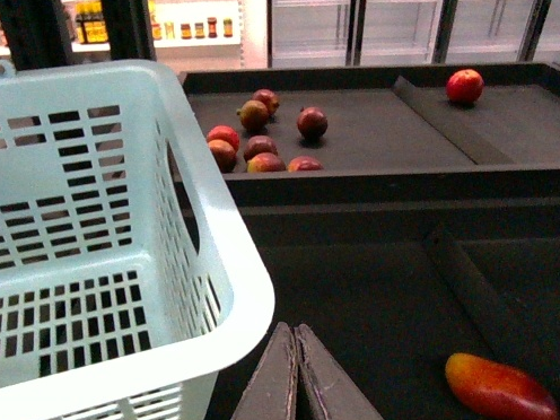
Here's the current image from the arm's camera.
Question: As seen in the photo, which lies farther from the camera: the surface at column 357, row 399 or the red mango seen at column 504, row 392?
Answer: The red mango seen at column 504, row 392

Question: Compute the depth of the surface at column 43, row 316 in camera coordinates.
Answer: ~403 millimeters

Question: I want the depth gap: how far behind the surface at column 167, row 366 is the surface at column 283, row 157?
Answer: ~911 millimeters

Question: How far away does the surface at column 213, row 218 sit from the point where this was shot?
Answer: ~227 millimeters

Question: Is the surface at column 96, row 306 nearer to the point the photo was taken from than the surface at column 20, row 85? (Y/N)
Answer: N

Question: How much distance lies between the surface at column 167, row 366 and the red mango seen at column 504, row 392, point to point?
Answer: ~474 millimeters

